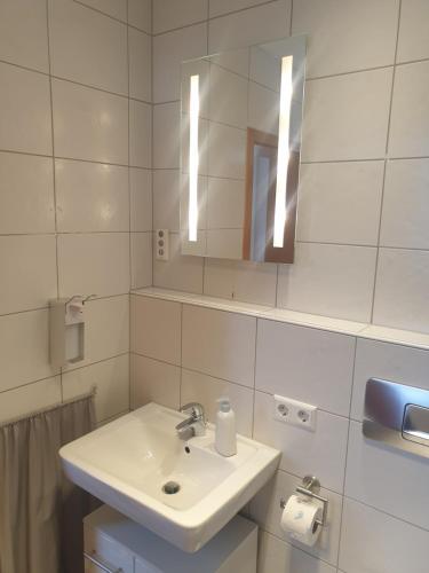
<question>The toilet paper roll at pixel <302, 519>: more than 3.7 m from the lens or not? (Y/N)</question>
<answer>N</answer>
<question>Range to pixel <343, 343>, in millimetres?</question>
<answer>About 1610 mm</answer>
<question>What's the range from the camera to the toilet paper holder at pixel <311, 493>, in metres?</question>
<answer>About 1.658 m</answer>
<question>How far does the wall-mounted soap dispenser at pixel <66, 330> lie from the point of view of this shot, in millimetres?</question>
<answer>About 1864 mm</answer>
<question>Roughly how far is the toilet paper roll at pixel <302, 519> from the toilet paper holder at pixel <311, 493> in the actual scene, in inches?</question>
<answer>About 3.0 in</answer>
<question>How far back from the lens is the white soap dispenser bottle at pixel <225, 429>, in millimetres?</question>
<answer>About 1739 mm</answer>
